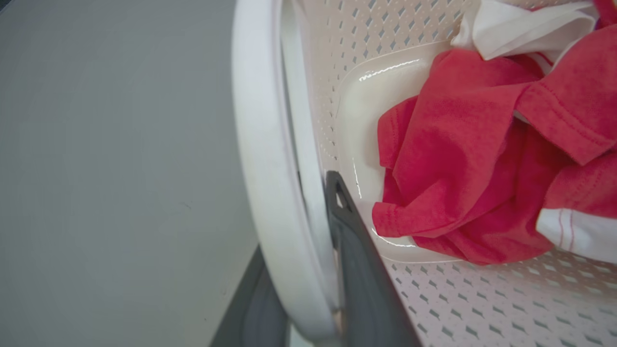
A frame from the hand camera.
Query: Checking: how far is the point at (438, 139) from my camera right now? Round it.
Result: Looks like 15 centimeters.
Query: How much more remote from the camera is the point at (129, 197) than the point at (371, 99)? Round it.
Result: The point at (129, 197) is 13 centimeters farther back.
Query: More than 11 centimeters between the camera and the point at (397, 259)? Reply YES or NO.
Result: YES.
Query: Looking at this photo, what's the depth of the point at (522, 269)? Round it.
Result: Estimated at 16 centimeters.
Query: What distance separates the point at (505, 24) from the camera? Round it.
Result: The camera is 15 centimeters from the point at (505, 24).
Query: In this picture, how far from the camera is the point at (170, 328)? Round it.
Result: Around 31 centimeters.
